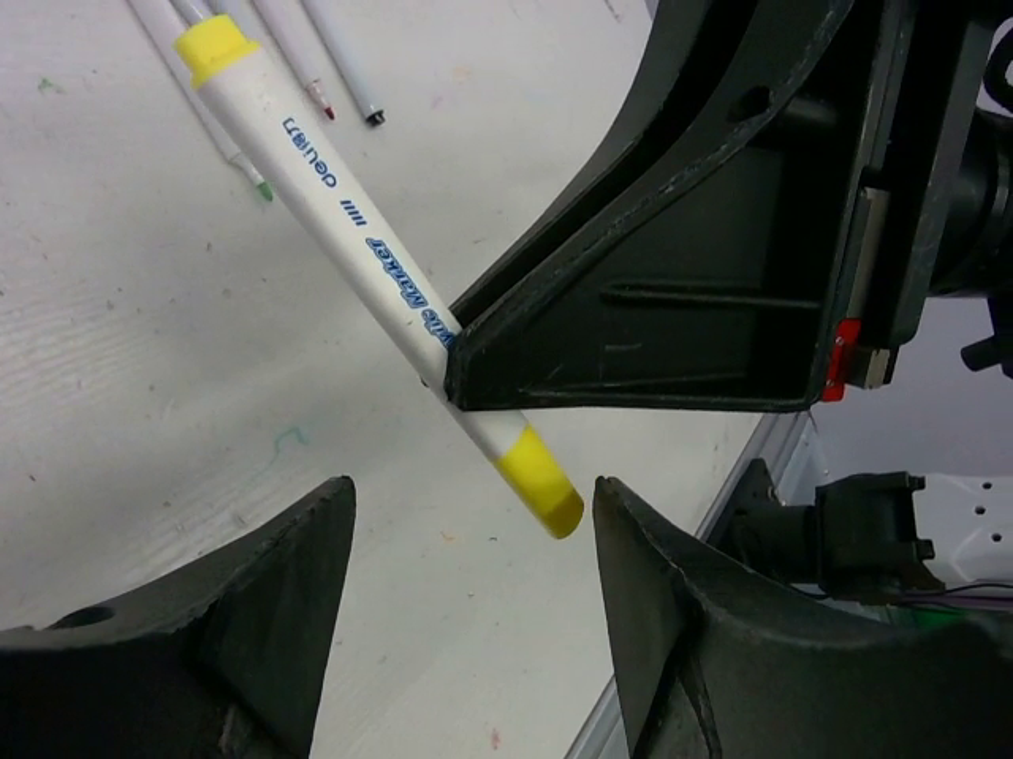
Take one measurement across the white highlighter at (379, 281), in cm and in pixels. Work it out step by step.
Real size ~ 1.2 cm
Edge pixels: (359, 297), (409, 258)
Size in pixels = sqrt((409 - 359)**2 + (297 - 258)**2) = 63 px
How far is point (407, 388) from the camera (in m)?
0.299
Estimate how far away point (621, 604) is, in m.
0.113
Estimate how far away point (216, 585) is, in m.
0.083
